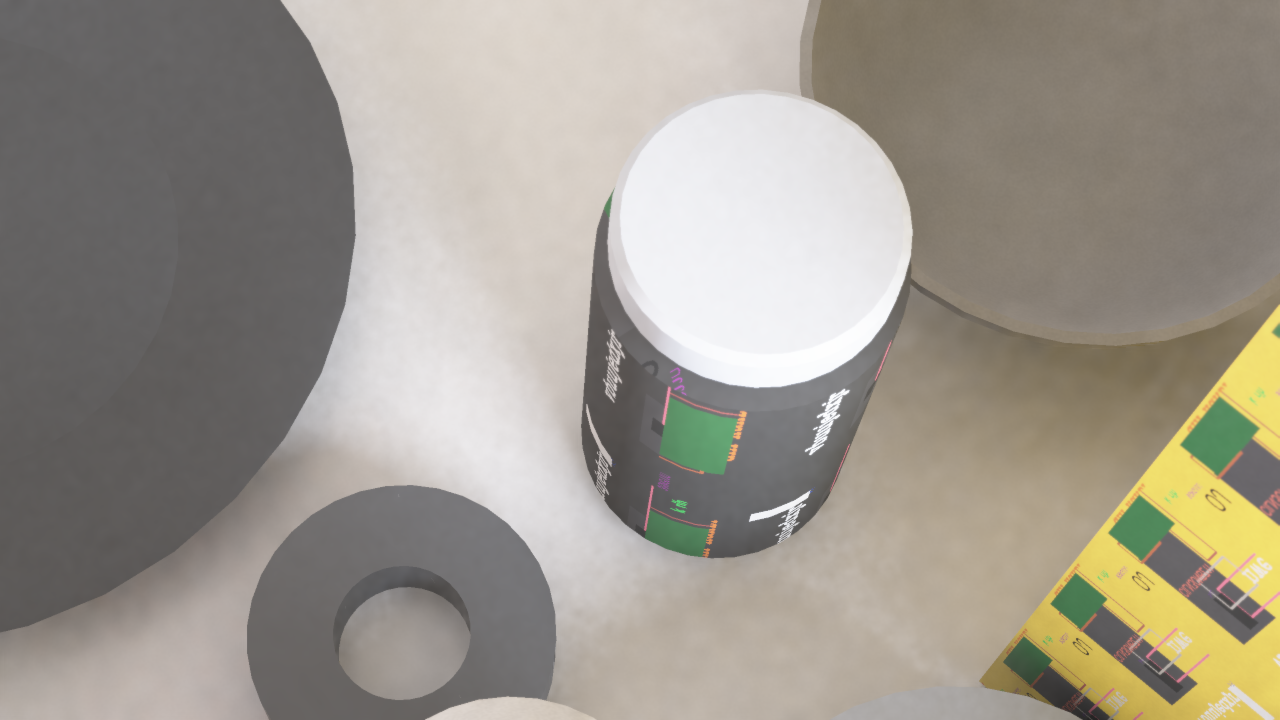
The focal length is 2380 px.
Say whether the jar @ (739, 318) is located less than 8 inches from the camera that shot this. Write 1 for yes and 0 for no. 0
Give an estimate of the distance between the surface at (470, 649) and the bowl @ (1071, 154). A rough figure will do. Tell me briefly. Roughly 8 inches in a straight line.
Determine the distance from the surface at (1163, 225) to the jar @ (739, 318). A rough figure will do. Tell me briefly. About 8 inches apart.
Could you figure out which of the bowl @ (1071, 154) and the surface at (1271, 667) is farther away? Tell me briefly. Looks like the bowl @ (1071, 154).
Where along the depth axis is the surface at (1163, 225), counting from the camera? A rough figure will do. Tell me briefly. About 24 inches.
I'd like the distance from the camera to the surface at (594, 184). A rough figure will do. Tell me briefly. About 24 inches.
